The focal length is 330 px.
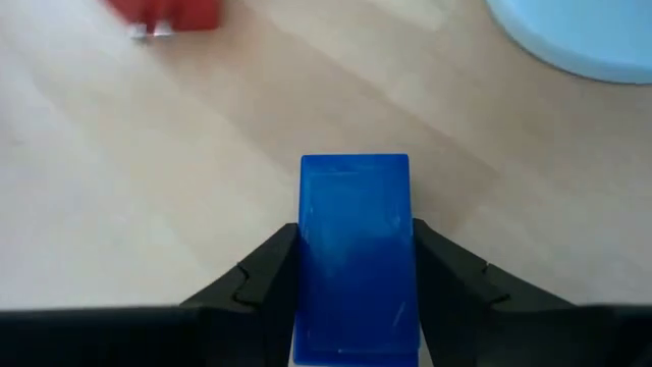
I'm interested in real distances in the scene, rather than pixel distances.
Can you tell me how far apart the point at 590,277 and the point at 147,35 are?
0.678 ft

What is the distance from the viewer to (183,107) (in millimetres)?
149

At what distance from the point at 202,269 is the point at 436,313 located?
0.292ft

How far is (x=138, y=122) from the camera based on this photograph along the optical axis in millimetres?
152

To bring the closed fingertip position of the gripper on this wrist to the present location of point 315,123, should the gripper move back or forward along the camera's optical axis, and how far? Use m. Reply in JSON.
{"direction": "forward", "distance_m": 0.026}

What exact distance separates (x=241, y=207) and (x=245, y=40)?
0.079 metres

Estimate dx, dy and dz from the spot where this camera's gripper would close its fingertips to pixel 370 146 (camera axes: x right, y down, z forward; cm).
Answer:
(0.7, -3.2, 1.9)

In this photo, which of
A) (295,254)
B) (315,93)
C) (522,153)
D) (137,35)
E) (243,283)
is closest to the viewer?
(243,283)

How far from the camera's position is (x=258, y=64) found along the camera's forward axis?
14.8 cm

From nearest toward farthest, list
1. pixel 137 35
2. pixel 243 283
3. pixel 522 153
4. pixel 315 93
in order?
pixel 243 283
pixel 522 153
pixel 315 93
pixel 137 35

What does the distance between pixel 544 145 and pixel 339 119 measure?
75 mm

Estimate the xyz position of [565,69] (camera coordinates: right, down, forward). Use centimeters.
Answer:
(8.7, -4.0, 11.8)

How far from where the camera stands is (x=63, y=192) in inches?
5.90

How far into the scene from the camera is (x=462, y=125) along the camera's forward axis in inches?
4.87

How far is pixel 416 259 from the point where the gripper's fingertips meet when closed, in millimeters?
23

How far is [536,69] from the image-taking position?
124mm

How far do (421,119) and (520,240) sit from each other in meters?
0.055

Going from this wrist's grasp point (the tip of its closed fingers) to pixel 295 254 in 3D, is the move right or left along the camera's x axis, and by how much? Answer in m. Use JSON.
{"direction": "left", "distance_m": 0.018}

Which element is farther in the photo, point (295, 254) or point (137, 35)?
point (137, 35)

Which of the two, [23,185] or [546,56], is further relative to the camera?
[23,185]

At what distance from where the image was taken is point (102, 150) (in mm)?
152

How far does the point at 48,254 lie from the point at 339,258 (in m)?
0.134

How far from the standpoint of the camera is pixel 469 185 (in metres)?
0.118

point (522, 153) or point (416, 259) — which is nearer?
point (416, 259)

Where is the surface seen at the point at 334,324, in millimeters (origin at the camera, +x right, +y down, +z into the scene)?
(3, 39, 91)

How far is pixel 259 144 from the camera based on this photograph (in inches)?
5.42

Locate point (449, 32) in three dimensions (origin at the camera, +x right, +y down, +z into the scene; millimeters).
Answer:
(51, -61, 134)
